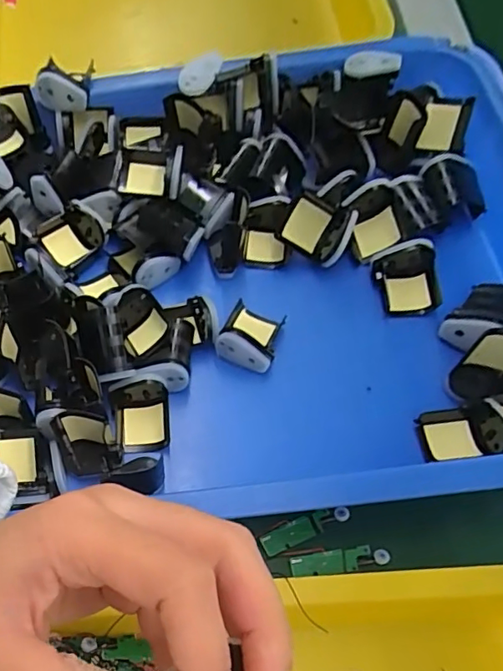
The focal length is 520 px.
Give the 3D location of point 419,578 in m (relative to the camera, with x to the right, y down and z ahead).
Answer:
(0.081, 0.123, 0.255)

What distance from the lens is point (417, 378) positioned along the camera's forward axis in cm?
36.1

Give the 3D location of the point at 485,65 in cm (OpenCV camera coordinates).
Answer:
(14.4, -15.8, 48.0)

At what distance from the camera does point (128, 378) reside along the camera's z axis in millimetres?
310

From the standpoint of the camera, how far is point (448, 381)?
0.357m

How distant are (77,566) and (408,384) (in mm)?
280

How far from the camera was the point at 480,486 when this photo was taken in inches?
10.99

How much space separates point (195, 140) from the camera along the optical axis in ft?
1.347

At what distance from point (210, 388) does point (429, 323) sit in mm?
144

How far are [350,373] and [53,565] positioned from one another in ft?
0.886

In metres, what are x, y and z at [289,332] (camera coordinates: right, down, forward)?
(0.020, 0.009, 0.374)

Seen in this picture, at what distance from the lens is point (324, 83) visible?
467 millimetres

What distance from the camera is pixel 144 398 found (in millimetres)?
318

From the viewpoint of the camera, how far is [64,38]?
0.617 m

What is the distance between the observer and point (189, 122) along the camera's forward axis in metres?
0.421

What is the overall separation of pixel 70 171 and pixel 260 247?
154 mm
